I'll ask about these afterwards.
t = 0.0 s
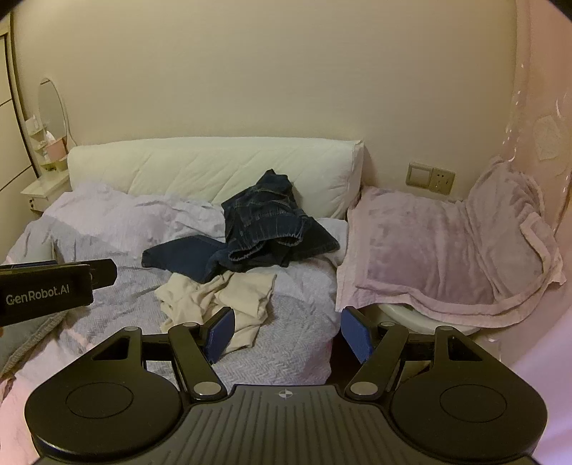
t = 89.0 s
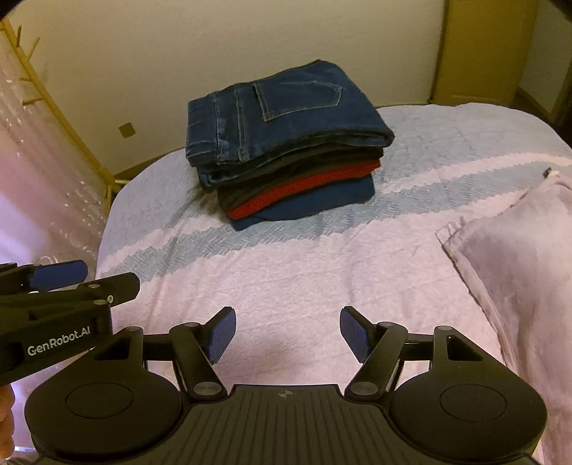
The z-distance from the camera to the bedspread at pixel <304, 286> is 41.4 cm.
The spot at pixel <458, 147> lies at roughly 48.3 cm from the camera.
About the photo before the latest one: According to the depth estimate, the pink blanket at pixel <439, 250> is 61.1 cm from the camera.
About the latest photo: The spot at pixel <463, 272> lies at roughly 36.7 cm from the camera.
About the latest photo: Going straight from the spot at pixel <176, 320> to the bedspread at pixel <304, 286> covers 21.6 cm.
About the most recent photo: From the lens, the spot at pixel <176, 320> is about 39.3 cm away.
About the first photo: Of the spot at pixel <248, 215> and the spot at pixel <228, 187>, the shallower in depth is the spot at pixel <248, 215>.
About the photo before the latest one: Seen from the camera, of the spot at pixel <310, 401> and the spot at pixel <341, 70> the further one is the spot at pixel <341, 70>.
